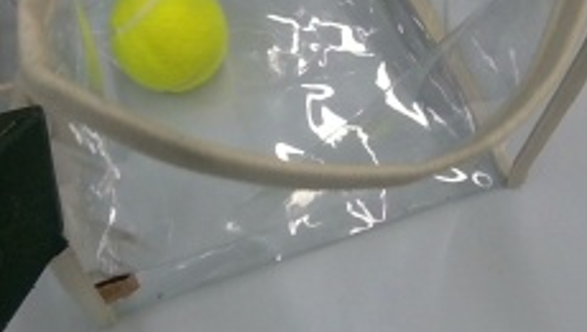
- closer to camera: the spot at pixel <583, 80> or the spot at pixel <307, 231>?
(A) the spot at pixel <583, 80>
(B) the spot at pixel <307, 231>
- A
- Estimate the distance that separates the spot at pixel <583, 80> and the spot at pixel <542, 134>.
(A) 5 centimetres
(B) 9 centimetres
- A
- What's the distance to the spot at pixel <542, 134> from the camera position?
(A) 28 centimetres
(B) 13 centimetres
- A
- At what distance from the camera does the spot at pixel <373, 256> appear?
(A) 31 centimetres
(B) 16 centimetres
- A
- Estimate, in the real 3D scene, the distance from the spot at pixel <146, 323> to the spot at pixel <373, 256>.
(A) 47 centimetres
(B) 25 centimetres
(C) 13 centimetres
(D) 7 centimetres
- C
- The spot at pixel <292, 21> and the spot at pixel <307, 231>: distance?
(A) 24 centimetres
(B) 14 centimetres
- B
